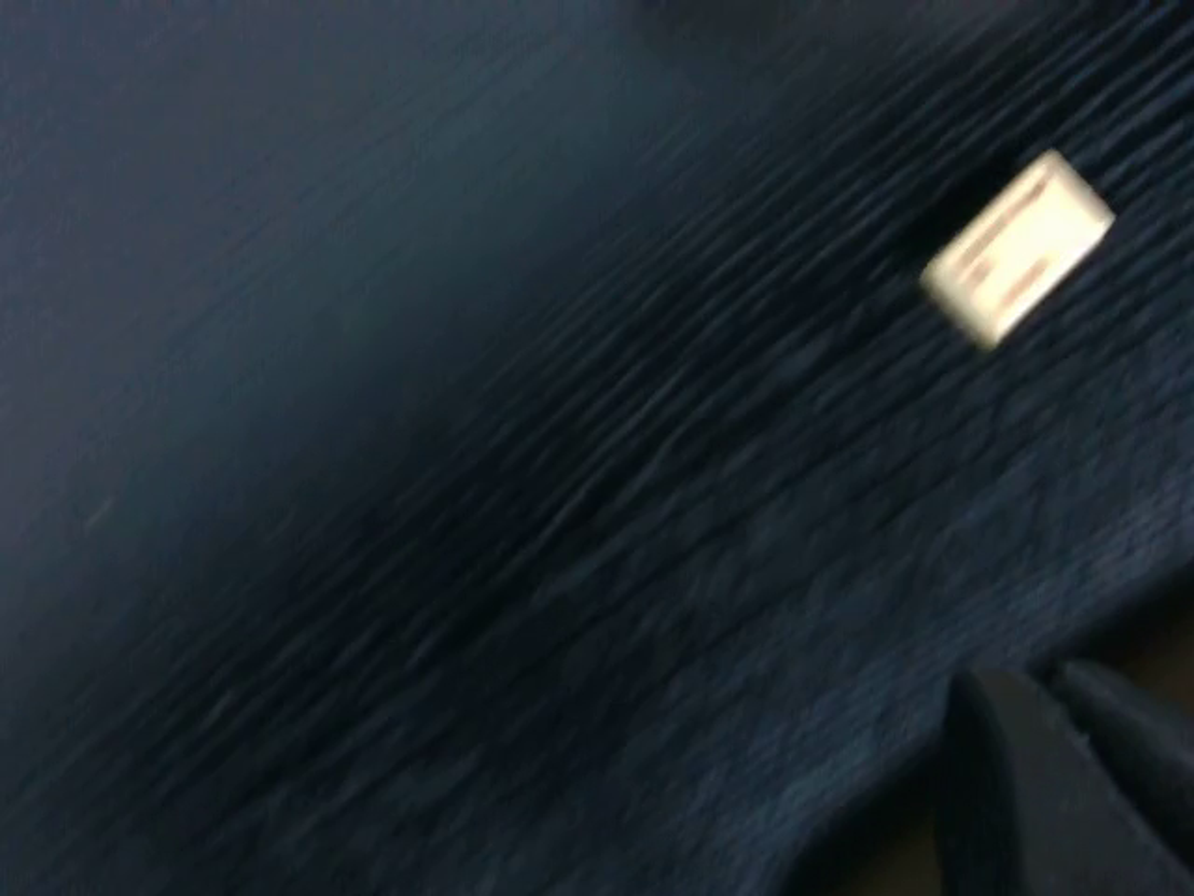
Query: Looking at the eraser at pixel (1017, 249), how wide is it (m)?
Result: 0.022m.
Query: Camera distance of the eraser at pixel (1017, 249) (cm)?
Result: 23.6cm.
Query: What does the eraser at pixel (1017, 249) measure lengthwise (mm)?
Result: 39mm.
